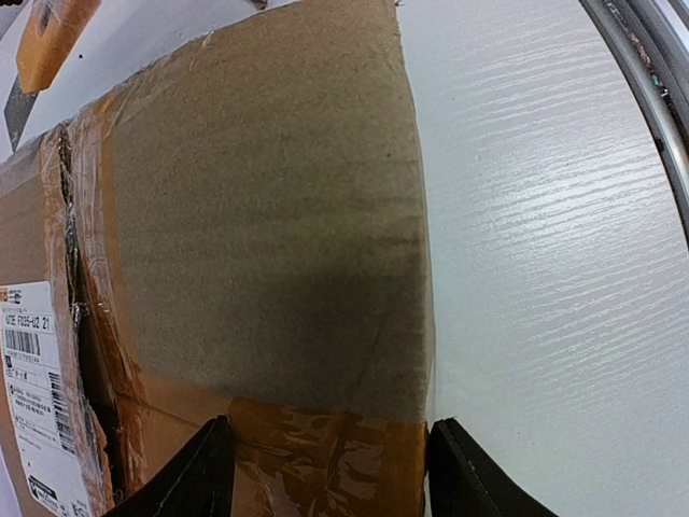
- the point at 598,394 observed depth: 110 mm
- farther of the box at 269,226 and the point at 473,403: The point at 473,403
- measured depth of the point at 235,319: 83 mm
- the point at 305,124 distance from lens: 78 mm
